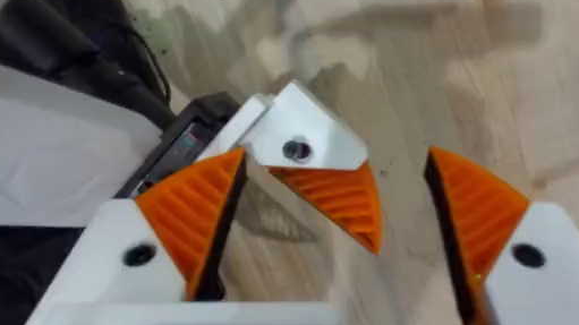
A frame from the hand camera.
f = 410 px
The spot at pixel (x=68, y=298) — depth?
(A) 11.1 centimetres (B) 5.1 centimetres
A
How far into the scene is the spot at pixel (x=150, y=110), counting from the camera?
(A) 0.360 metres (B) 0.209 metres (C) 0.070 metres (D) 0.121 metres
B
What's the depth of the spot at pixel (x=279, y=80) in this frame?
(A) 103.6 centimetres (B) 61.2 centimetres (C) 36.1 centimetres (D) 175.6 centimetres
C
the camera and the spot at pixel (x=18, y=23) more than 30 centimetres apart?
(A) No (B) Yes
A
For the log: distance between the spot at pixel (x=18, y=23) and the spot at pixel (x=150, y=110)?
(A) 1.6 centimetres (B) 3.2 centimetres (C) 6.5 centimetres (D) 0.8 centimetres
C
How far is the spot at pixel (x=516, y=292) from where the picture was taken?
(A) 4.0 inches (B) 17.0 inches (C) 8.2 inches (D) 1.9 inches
A
